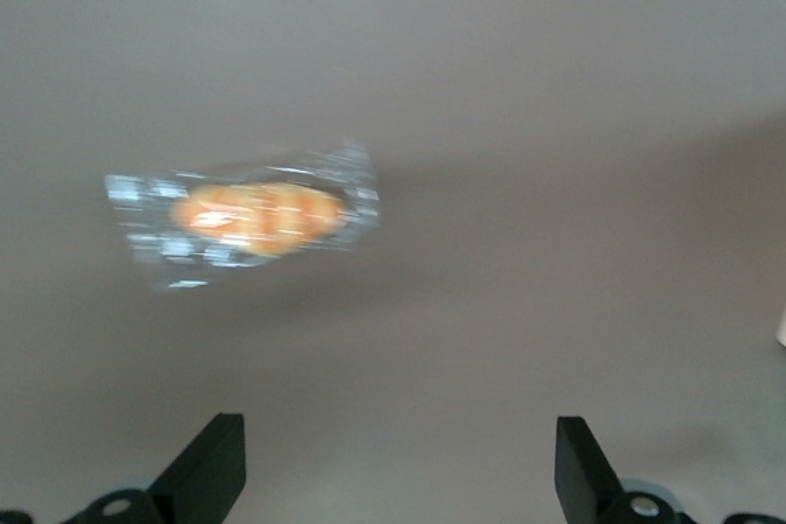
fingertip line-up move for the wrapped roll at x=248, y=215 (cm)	left by 15.1, up by 1.2
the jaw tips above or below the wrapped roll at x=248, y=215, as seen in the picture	below
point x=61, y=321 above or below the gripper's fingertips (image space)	above
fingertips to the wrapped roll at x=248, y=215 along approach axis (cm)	30.9
